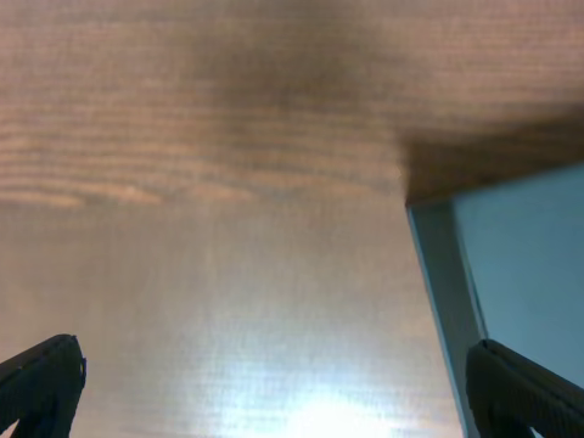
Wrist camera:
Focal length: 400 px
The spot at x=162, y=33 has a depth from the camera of 30.5 centimeters.
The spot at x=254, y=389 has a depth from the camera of 29.1 centimeters.
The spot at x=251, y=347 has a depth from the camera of 29.3 centimeters.
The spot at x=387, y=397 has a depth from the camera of 29.2 centimeters.
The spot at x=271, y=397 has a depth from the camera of 29.1 centimeters.
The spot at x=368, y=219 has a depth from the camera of 29.9 centimeters.
